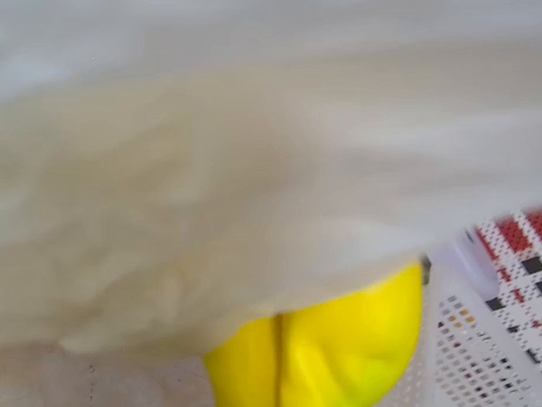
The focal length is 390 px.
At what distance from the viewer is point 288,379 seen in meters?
0.088

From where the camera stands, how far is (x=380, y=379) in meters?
0.090

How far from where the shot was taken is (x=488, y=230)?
0.617m

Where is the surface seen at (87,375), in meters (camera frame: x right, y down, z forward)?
(-0.125, 0.110, 0.243)

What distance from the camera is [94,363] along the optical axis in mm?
249

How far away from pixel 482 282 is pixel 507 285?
13.5cm

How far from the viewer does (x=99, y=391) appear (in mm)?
243

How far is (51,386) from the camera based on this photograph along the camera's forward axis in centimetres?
22.4

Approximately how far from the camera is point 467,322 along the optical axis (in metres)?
0.487

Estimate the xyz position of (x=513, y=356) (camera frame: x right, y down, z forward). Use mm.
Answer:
(266, 163, 493)

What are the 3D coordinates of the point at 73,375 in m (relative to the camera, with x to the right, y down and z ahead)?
(-0.131, 0.108, 0.236)

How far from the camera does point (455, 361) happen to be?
50.6 centimetres

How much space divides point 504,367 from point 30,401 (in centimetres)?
50.3

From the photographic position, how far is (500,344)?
49.0 cm
